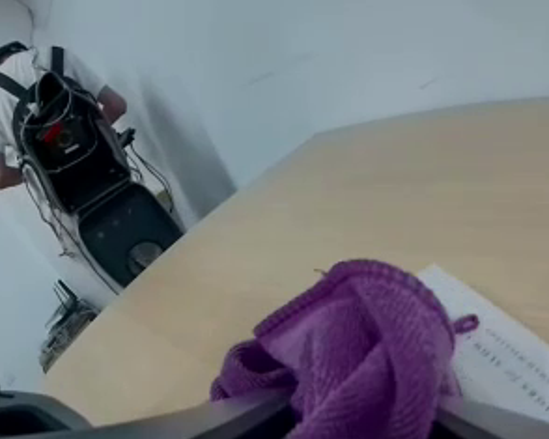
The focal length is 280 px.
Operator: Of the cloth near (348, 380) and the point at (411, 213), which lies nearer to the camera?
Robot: The cloth near (348, 380).
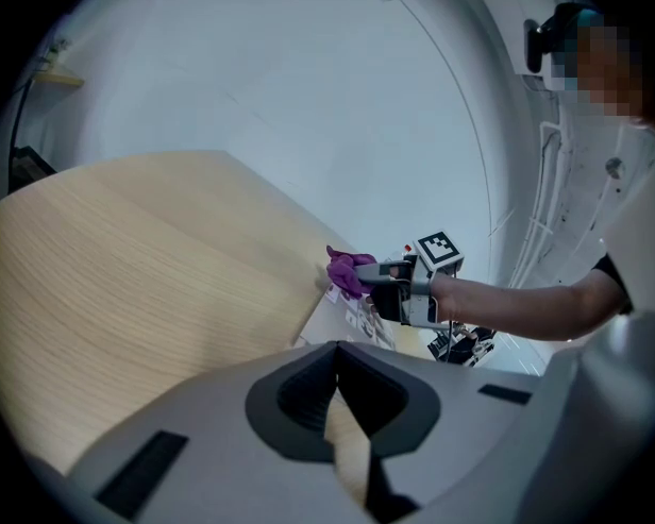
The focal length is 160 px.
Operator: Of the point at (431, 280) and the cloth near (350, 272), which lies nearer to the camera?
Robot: The point at (431, 280).
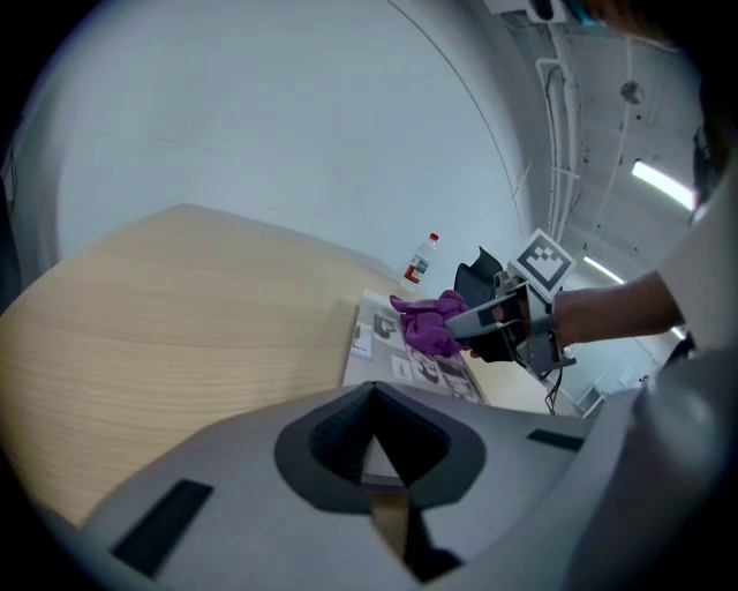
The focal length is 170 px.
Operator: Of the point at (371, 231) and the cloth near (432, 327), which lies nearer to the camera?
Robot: The cloth near (432, 327).
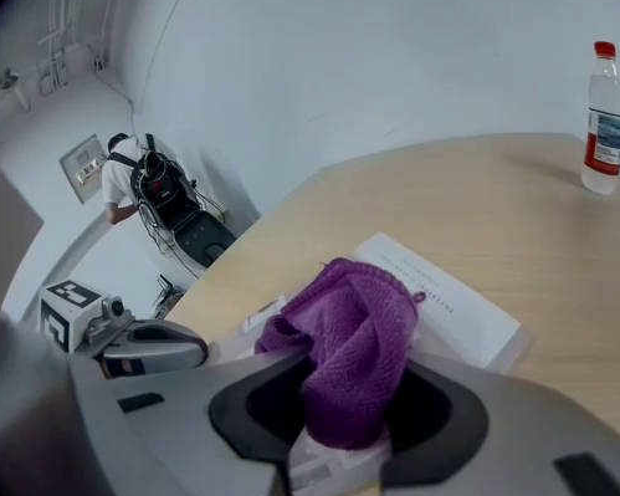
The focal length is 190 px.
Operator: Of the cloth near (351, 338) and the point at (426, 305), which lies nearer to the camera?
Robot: The cloth near (351, 338).
